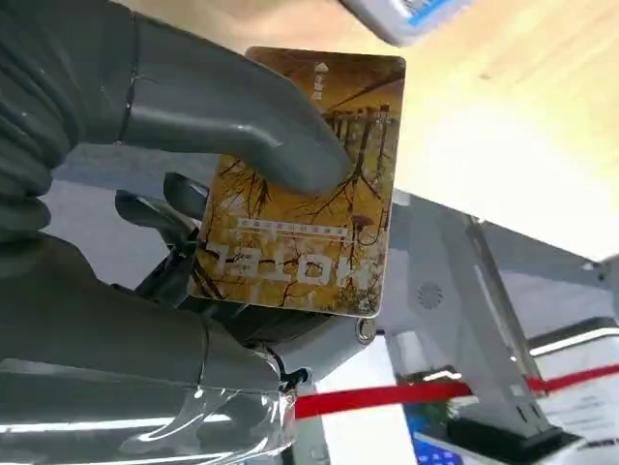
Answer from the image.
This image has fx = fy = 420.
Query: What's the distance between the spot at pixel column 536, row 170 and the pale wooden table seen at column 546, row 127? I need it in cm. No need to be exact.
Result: Somewhere around 5 centimetres.
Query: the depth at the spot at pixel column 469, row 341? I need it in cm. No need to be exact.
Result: The depth is 122 centimetres.
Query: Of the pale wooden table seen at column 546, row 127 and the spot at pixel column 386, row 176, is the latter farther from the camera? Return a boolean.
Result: false
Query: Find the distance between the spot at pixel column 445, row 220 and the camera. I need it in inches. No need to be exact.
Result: Looks like 58 inches.
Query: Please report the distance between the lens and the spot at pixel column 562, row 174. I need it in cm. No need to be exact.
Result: It's about 27 centimetres away.
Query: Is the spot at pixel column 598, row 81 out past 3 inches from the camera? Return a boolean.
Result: true
